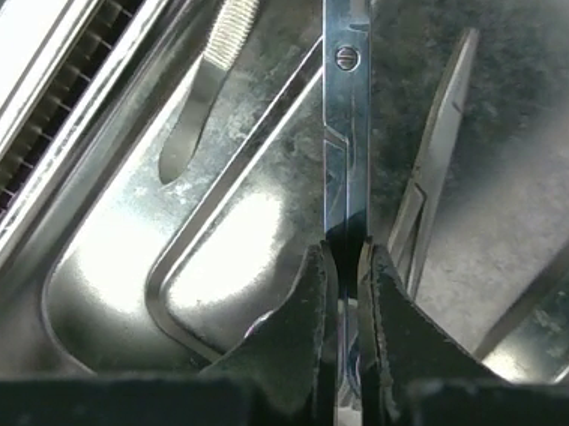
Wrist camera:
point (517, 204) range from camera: 17 centimetres
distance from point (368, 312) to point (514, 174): 9 centimetres
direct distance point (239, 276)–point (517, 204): 8 centimetres
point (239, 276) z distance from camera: 19 centimetres
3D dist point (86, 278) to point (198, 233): 4 centimetres
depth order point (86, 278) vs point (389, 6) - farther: point (86, 278)
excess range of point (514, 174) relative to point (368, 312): 7 centimetres
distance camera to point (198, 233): 19 centimetres
